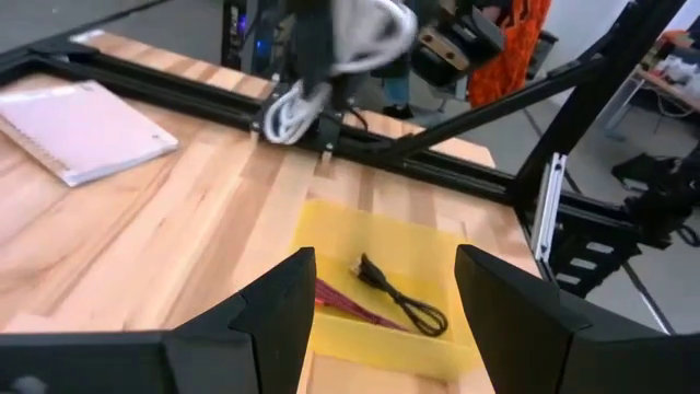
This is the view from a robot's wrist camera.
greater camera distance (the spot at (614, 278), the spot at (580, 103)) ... The spot at (614, 278)
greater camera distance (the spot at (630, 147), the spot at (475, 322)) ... The spot at (630, 147)
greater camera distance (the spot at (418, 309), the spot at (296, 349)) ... The spot at (418, 309)
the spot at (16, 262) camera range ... 28.7 cm
